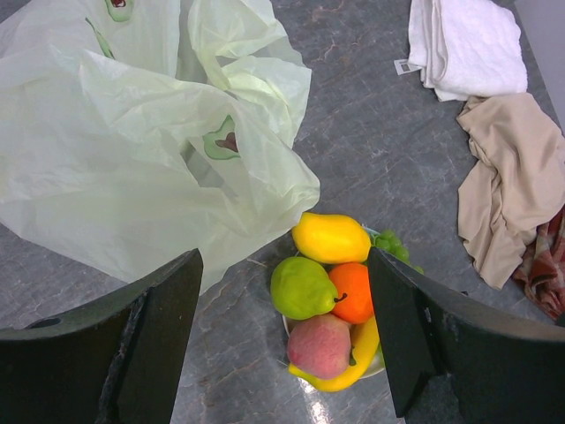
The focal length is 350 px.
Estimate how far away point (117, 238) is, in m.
0.24
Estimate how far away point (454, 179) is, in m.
0.60
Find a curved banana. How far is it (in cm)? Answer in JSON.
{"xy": [365, 333], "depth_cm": 44.2}
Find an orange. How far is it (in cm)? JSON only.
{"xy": [350, 277], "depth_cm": 42.7}
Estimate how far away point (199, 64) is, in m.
0.34
